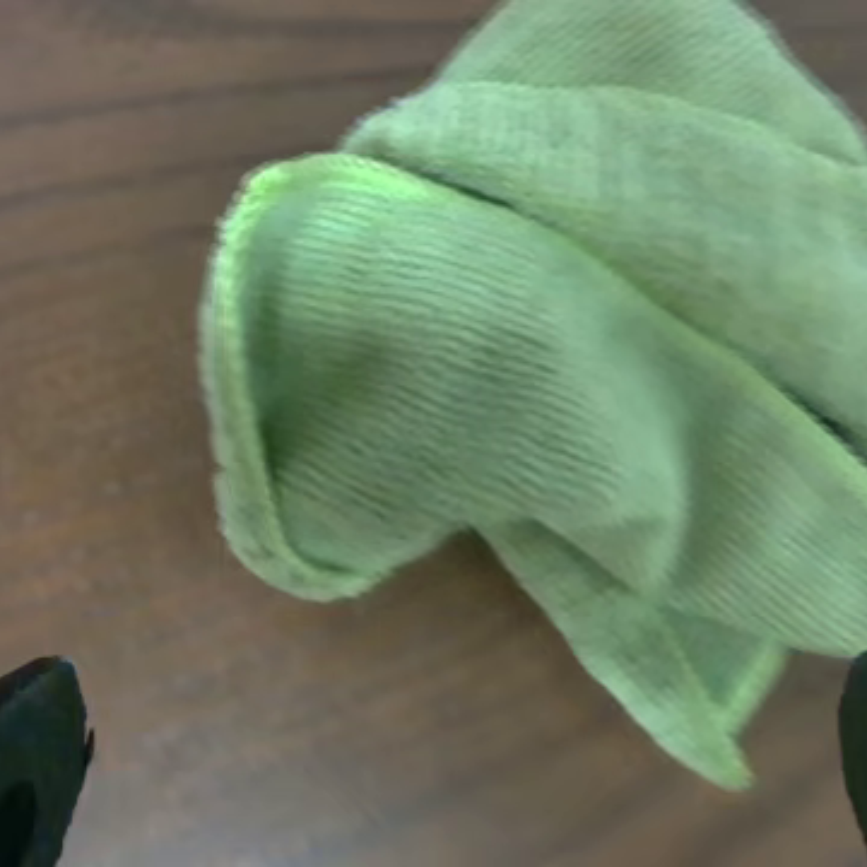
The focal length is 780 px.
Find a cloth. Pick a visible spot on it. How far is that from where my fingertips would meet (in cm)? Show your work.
Where the fingertips would meet: at (448, 717), depth ≈ 9.5 cm
Cloth: at (807, 408), depth ≈ 14.9 cm
Ahead = object depth - fingertip depth = 14.9 - 9.5 = 5.4 cm
Right of the fingertips ≈ 6.8 cm
Down from the fingertips ≈ -3.9 cm
Straight-line distance = √(ahead² + right² + down²) = √(5.4² + 6.8² + (-3.9)²) = 9.5 cm
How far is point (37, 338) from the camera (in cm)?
17.0
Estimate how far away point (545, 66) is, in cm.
14.6
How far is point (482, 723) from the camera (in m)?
0.155
